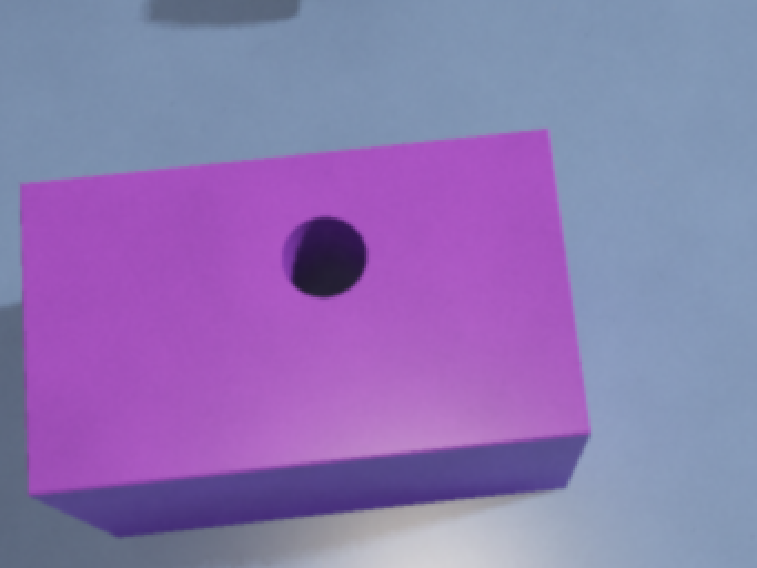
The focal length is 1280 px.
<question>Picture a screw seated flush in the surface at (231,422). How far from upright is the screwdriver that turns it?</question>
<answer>0 deg</answer>
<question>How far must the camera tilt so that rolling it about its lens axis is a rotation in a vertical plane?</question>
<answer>71 deg</answer>
